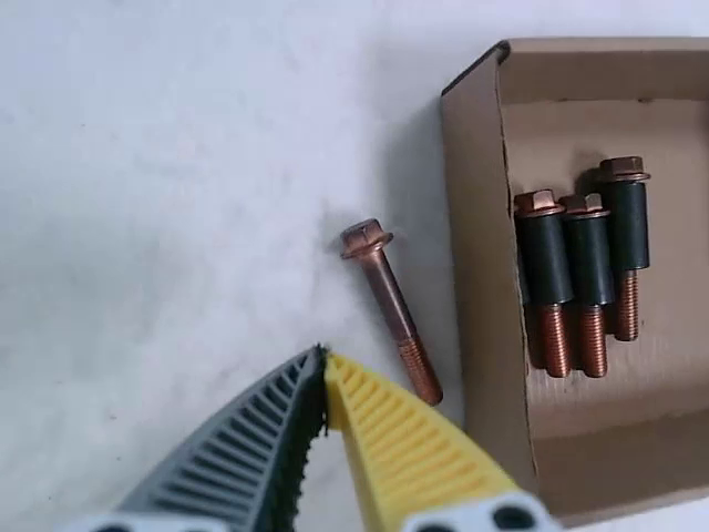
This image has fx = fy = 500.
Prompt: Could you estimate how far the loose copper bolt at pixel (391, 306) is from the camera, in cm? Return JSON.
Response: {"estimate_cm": 19.7}

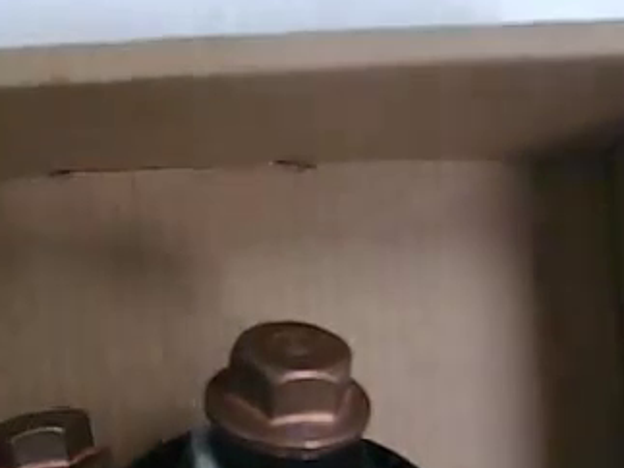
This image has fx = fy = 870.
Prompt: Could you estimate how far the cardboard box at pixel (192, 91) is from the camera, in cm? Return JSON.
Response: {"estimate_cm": 11.3}

